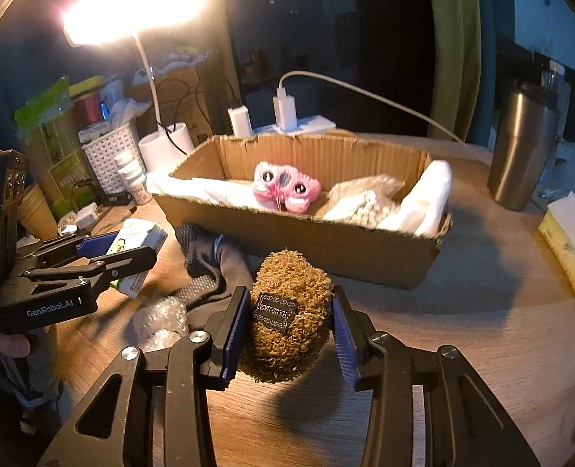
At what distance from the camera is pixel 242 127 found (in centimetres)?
33.2

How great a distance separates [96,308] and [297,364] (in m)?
0.12

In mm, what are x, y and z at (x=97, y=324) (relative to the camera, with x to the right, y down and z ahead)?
(-200, 97, 178)

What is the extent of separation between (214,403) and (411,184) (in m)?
0.27

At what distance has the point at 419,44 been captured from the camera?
516 mm

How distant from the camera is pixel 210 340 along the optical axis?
0.248 feet

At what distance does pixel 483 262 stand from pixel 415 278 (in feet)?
0.32

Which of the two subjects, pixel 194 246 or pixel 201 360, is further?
pixel 194 246

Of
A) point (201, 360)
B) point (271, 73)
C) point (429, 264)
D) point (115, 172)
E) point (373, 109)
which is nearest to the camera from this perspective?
point (201, 360)

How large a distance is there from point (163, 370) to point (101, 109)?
0.44 meters

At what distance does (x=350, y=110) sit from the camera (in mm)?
702

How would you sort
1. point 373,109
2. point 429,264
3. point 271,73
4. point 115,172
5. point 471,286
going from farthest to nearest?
point 373,109, point 271,73, point 115,172, point 471,286, point 429,264

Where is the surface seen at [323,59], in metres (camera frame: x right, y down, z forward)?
(0.109, -0.528, 0.578)

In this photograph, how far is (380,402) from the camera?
0.05 metres

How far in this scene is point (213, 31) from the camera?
0.35 m

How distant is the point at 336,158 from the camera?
0.808 feet

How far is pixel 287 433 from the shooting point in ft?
0.37

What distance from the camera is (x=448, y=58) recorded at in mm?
476

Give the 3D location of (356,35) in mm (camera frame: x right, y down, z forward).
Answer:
(218, -620, 532)

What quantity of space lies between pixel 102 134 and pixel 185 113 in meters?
0.16

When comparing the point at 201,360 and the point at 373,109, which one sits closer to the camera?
the point at 201,360

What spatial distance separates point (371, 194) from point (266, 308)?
12.6 cm
